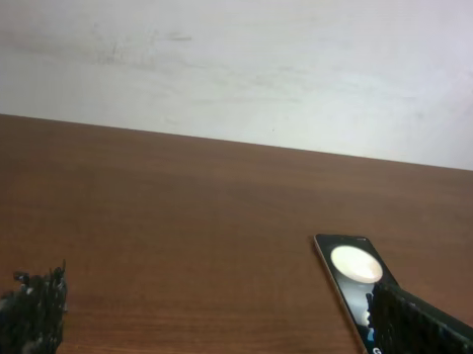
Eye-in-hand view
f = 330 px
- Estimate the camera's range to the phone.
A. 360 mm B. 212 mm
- A
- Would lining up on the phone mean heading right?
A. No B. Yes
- B
